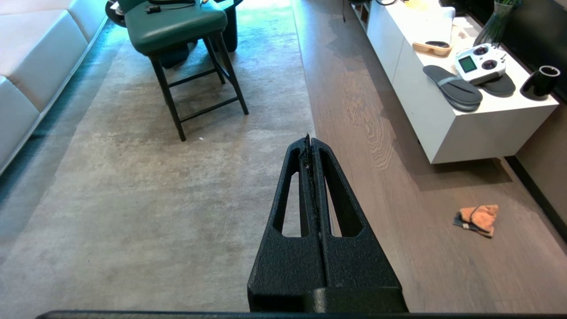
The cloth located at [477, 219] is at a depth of 118 centimetres.
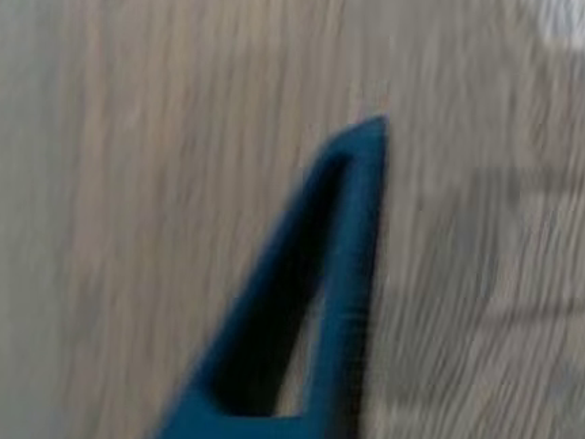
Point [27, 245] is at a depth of 43 centimetres.
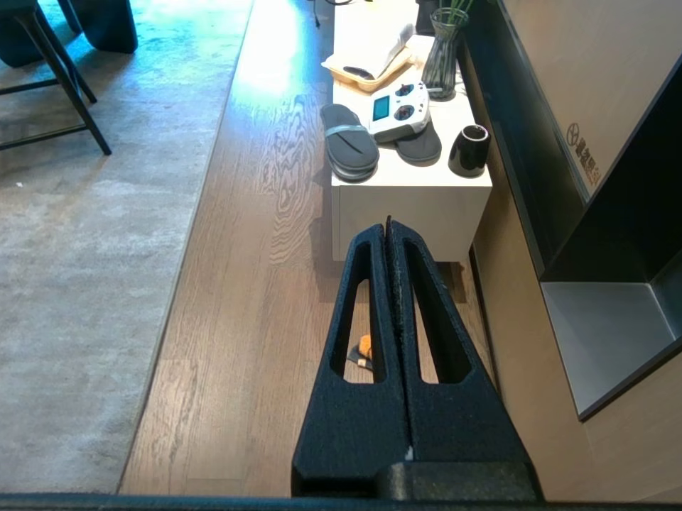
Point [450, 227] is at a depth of 120 centimetres.
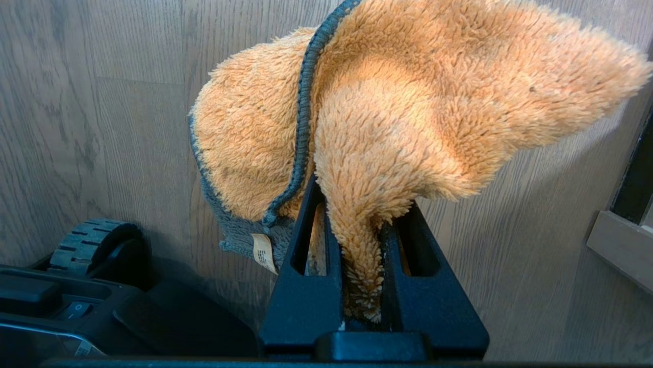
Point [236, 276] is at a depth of 55 centimetres.
